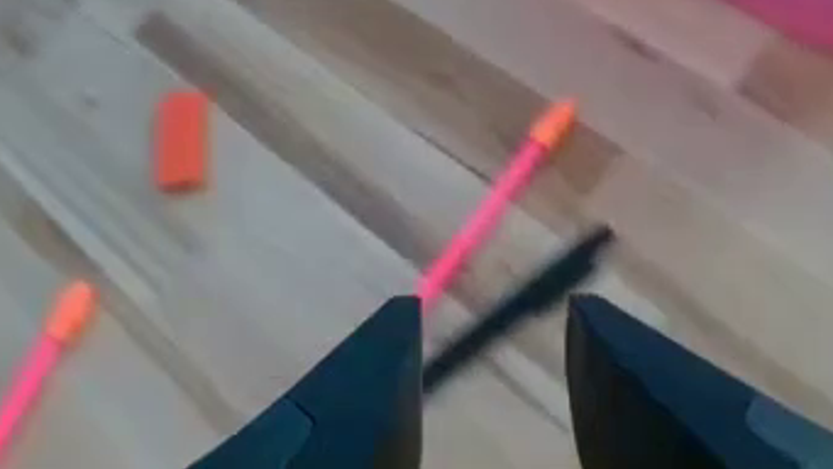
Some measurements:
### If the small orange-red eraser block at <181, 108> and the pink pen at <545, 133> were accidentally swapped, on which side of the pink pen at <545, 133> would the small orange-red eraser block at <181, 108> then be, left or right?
right

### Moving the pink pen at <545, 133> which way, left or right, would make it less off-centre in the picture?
left

